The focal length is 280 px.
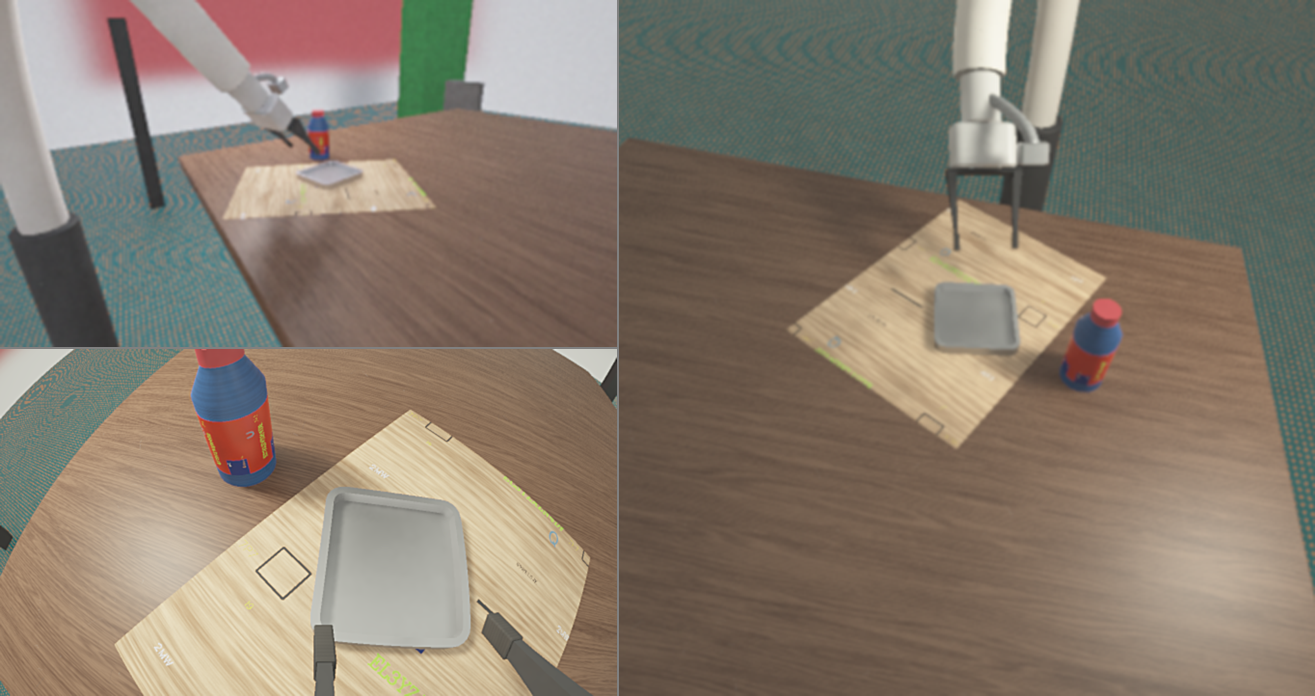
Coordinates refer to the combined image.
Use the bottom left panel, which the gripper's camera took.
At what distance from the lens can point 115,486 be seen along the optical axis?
0.229 metres

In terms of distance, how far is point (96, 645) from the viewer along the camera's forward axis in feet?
0.509

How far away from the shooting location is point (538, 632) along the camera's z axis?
15.6cm

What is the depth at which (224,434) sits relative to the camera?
6.88 inches

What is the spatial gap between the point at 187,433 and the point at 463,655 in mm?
309

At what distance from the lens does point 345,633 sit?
154mm

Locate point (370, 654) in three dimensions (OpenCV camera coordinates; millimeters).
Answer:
(39, 83, 159)

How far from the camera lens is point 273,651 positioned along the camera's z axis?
16.1 cm

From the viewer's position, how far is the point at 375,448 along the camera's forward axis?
0.805ft

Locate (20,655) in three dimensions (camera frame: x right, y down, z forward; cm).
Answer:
(-26.4, 12.3, 13.8)

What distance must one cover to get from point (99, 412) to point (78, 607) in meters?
2.089

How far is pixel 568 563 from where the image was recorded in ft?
0.602

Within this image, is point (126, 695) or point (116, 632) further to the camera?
point (116, 632)

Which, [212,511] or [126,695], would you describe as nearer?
[126,695]

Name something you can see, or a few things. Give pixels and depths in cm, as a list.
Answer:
- bottle [235, 416]: 16.3 cm
- tray [392, 571]: 18.4 cm

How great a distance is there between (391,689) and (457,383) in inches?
14.56

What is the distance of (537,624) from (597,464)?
0.321 m

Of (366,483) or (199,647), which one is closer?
(199,647)
